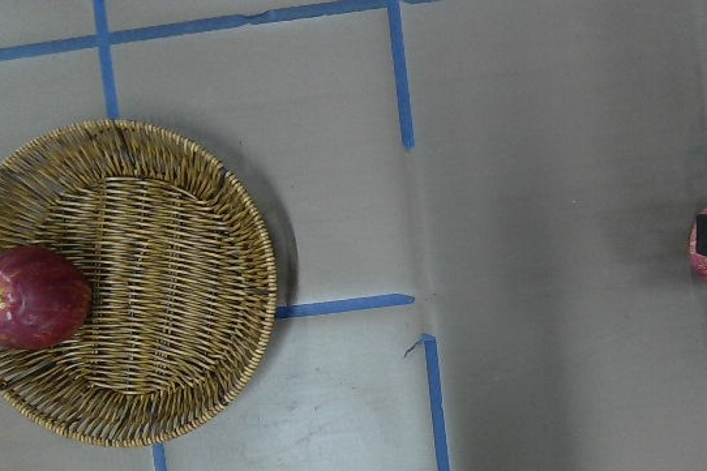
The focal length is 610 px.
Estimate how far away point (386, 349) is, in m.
0.500
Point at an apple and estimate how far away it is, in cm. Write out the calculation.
Position in the image: (37, 292)
Edges: (39, 247), (39, 347)
Size in the image = 347 - 247 = 100 px
Actual size ≈ 7.4 cm
Distance from the camera = focal length · actual size / size in the image = 610 · 7.4 / 100 = 45.1 cm
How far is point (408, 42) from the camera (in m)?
0.479
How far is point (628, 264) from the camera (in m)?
0.489
